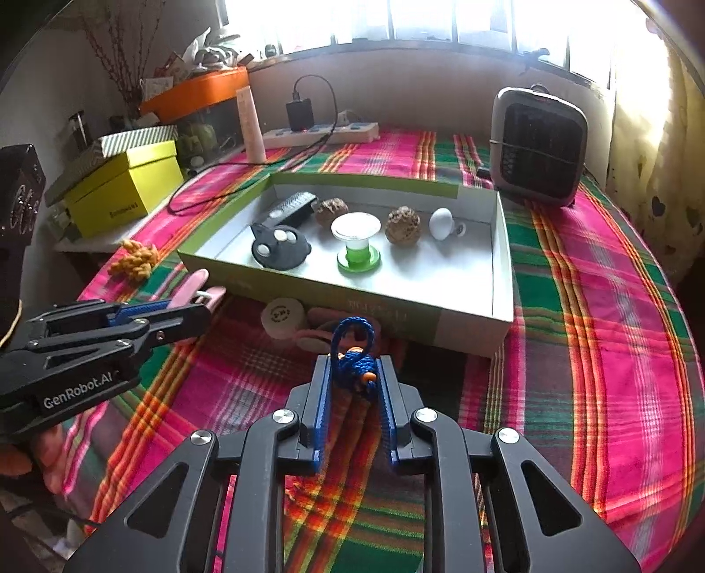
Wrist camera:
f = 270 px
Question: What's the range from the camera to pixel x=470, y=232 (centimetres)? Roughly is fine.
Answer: 22cm

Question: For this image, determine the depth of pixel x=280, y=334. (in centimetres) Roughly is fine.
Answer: 15cm

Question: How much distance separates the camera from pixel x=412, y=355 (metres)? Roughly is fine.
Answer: 0.15m

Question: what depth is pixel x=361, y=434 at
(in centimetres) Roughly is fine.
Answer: 12cm

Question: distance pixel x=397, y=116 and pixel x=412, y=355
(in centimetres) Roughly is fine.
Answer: 57cm

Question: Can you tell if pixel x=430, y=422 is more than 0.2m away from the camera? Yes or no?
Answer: no

